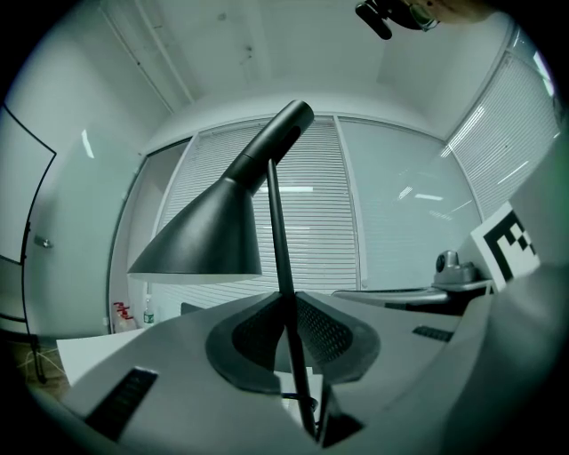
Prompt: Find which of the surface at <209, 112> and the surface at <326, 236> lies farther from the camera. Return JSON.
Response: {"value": "surface at <209, 112>"}

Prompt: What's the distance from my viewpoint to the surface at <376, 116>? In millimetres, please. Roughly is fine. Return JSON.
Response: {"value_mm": 795}

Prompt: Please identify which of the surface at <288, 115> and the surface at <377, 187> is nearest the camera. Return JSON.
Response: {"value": "surface at <288, 115>"}

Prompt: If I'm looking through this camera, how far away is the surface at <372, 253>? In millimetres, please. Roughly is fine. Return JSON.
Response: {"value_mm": 554}

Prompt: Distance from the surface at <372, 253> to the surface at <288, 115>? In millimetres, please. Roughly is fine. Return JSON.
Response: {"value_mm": 634}

